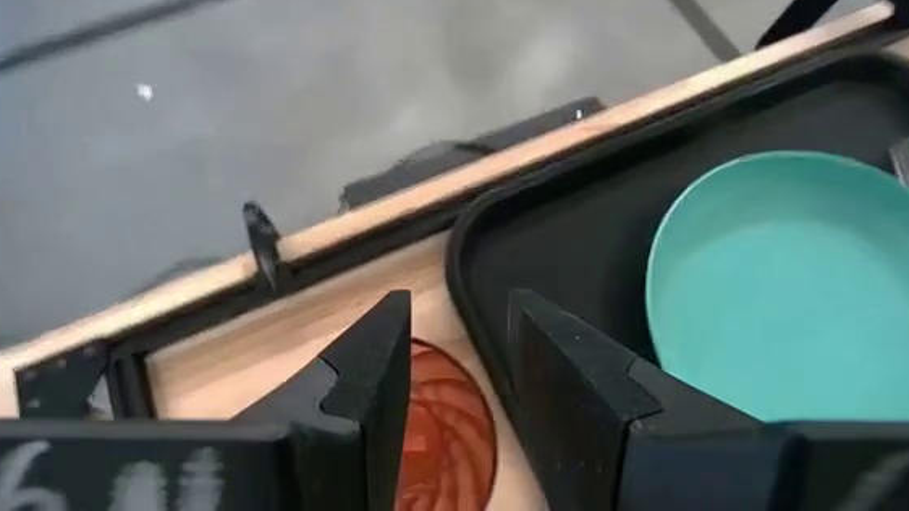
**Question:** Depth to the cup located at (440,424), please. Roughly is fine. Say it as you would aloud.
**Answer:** fourteen inches

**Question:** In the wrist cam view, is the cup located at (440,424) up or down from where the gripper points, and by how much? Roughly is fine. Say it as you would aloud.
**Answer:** down eight inches

